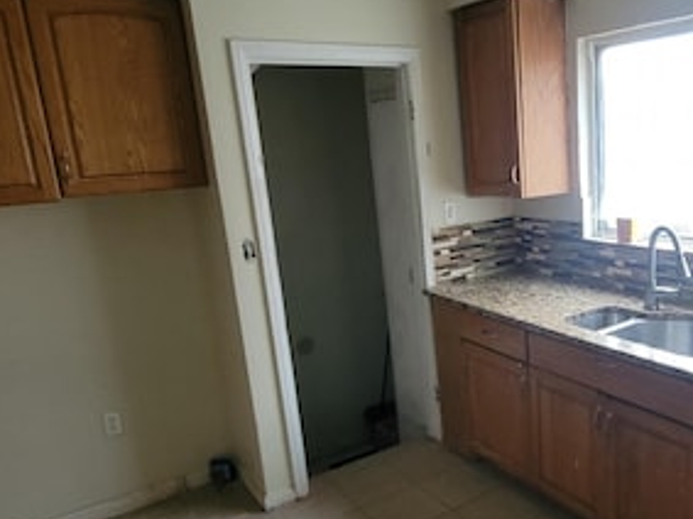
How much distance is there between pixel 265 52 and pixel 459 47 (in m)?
0.95

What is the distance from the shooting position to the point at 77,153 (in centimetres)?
276

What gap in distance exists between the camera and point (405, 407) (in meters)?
3.83

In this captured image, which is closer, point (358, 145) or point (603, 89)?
point (603, 89)

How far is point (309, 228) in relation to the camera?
4181 mm

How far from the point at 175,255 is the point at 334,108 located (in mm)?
1462

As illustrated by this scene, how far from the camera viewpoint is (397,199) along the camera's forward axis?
339 cm

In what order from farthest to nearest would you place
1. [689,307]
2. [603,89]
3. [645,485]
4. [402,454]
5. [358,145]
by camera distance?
[358,145] > [402,454] > [603,89] > [689,307] > [645,485]

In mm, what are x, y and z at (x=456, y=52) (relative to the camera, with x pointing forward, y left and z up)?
(3228, -573, 1018)

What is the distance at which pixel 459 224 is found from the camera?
3317 millimetres

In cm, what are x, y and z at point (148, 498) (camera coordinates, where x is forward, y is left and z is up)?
(330, 88, -114)

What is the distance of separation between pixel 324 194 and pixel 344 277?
0.54m

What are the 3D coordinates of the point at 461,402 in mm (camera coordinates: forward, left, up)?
(3119, -583, -710)

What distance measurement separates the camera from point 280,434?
308cm

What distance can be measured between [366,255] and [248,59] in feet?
5.72

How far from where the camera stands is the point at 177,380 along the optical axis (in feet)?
10.9

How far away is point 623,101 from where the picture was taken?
280 cm

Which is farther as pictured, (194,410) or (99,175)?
(194,410)

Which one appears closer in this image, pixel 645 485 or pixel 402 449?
pixel 645 485

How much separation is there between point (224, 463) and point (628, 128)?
251 centimetres

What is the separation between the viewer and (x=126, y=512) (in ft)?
10.7

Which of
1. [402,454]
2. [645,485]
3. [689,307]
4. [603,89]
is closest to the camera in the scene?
[645,485]

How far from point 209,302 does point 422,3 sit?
1.74 metres
